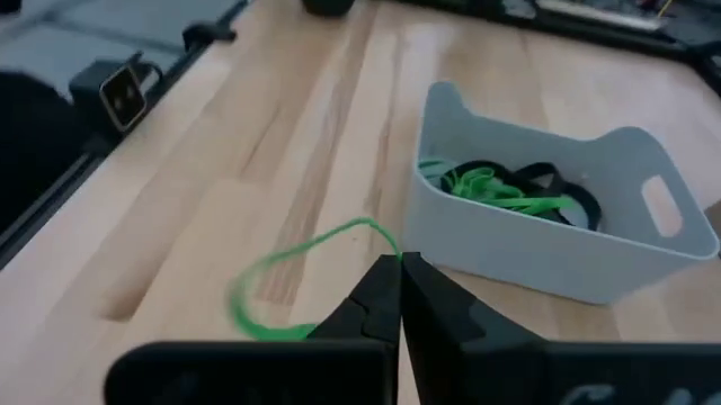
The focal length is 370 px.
The estimated depth of point 58,154 from the camera is 0.299 m.
Point 534,250 sits 0.235 m from the camera.
In camera coordinates, point 510,197 has a depth of 0.285 m.
Along the camera's viewing axis, point 444,335 is 0.062 m out.
The range from the camera to point 451,77 is 0.467 m.
